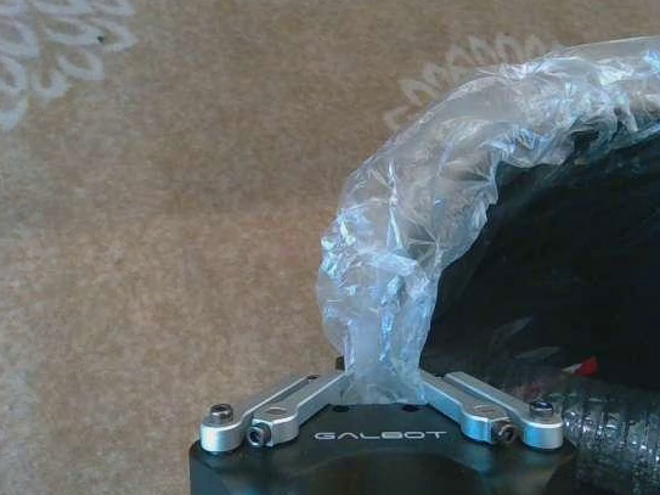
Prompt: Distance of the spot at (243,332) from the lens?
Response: about 0.454 m

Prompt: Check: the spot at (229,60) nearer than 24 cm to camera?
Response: no

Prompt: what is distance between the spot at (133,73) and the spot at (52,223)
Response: about 0.192 m

